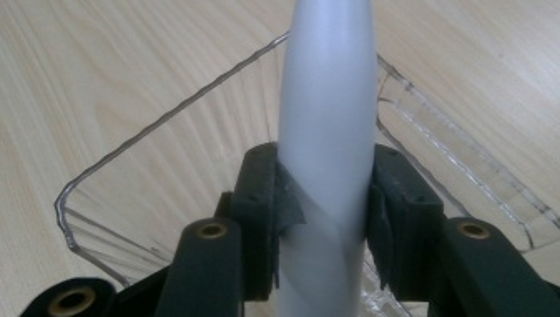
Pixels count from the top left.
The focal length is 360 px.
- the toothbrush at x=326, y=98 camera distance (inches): 3.1
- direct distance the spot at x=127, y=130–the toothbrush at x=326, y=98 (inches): 7.0
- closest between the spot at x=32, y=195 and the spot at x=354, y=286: spot at x=354, y=286
